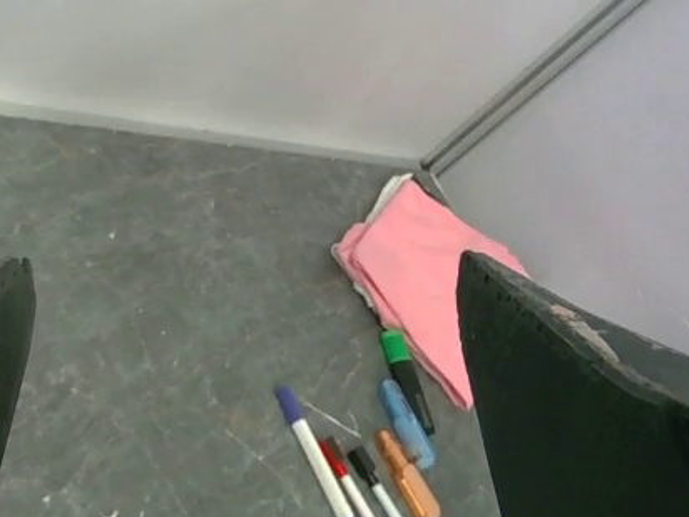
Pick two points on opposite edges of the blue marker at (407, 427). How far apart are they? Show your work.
True size ≈ 8.5 cm
Edge pixels: (381, 381), (429, 466)
Size in pixels = √((429 - 381)² + (466 - 381)²) = 98 px
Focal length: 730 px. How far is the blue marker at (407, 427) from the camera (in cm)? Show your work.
Distance from the camera = focal length · true size / size in pixels = 730 · 8.5 / 98 = 63.3 cm
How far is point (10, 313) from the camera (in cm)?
13.2
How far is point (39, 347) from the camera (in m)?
0.528
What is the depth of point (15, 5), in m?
0.588
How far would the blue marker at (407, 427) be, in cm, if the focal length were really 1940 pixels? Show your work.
Distance from the camera = focal length · true size / size in pixels = 1940 · 8.5 / 98 = 168.3 cm
